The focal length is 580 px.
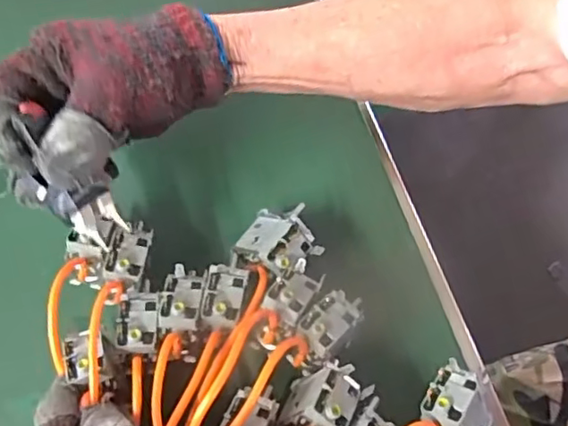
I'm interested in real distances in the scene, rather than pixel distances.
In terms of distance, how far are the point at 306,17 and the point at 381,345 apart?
0.716 feet

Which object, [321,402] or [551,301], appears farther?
[551,301]

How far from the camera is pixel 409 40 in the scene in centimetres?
35.7

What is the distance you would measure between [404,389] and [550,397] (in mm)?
146

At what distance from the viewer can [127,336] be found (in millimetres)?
332

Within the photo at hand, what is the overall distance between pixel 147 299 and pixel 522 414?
0.292 m

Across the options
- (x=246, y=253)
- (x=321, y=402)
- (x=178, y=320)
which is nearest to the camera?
(x=321, y=402)

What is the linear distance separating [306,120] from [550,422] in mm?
285

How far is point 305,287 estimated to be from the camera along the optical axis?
13.40 inches

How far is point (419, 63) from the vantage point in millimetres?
365

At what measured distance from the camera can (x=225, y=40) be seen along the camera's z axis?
0.354 meters

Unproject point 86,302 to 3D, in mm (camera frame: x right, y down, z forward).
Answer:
(-137, 63, 400)

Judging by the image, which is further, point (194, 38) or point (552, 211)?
point (552, 211)

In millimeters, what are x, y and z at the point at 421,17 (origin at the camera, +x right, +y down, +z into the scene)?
(85, -120, 354)

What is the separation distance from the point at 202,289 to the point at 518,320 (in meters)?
0.972

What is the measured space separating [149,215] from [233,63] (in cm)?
12.9

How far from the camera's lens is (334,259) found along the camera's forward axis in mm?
410

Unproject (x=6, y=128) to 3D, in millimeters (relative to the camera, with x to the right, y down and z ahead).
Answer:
(-152, -46, 316)

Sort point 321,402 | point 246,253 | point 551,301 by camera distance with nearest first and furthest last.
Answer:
point 321,402 → point 246,253 → point 551,301

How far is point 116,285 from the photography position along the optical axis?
1.152 feet

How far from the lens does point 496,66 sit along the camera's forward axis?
0.367 metres

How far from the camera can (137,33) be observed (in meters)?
0.331
